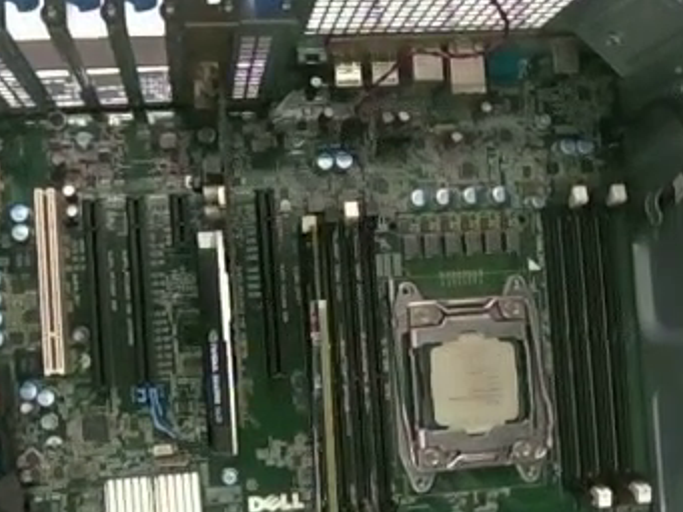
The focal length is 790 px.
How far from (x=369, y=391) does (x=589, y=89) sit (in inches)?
7.64

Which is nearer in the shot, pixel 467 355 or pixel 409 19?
pixel 409 19

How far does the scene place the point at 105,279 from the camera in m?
0.369

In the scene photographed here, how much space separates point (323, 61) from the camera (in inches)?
14.80

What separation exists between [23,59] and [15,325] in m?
0.127

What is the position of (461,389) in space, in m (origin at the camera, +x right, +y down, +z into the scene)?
(0.058, 0.065, 0.389)

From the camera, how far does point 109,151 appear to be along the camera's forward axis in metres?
0.376

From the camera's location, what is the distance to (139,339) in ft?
1.198

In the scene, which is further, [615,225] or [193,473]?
[615,225]

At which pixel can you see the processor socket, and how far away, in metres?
(471, 381), 0.390 metres

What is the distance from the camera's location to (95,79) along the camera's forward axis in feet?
1.092

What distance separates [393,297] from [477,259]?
4.8cm

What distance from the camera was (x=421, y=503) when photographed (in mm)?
388

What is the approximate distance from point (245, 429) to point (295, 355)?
0.141 ft

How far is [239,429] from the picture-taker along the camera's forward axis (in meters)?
0.375

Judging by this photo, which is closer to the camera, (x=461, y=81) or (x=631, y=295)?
(x=461, y=81)

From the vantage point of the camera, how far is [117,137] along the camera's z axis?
377 mm

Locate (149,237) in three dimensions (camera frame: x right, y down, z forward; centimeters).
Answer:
(-9.2, -0.9, 37.5)
